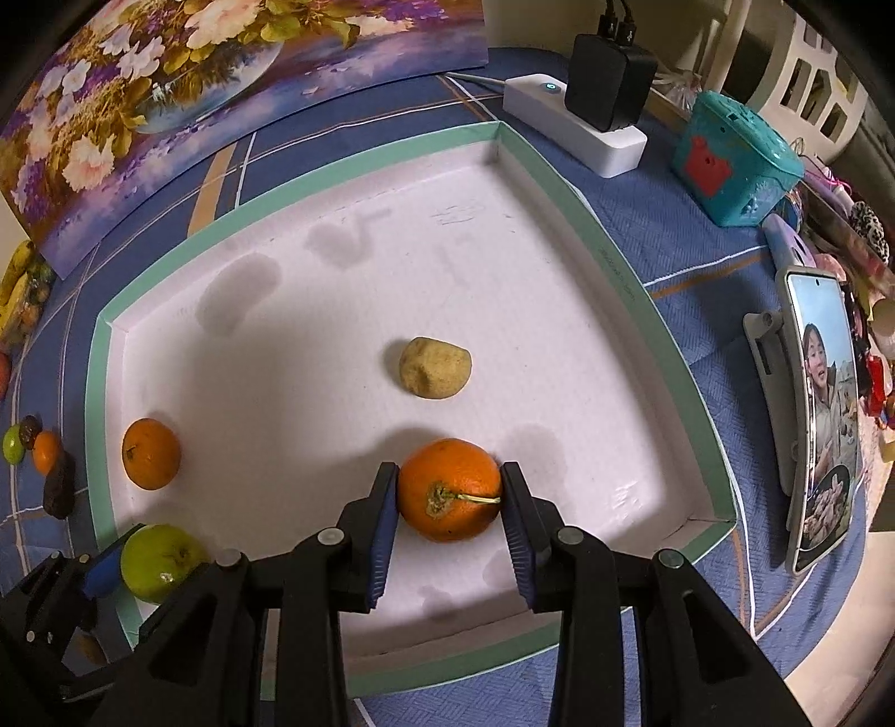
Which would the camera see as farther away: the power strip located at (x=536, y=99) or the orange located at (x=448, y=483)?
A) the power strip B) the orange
A

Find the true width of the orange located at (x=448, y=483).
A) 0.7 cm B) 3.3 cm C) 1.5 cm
B

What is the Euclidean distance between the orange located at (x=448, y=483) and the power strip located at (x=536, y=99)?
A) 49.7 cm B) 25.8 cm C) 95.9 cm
B

